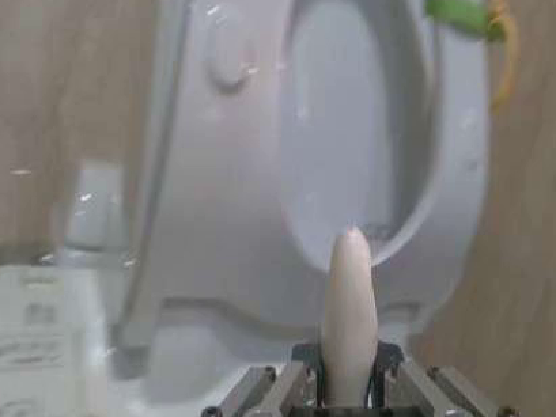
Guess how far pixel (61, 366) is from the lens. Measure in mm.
367
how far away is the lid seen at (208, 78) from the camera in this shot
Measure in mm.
326
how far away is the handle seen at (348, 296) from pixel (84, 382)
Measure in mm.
297
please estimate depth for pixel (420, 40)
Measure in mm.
469
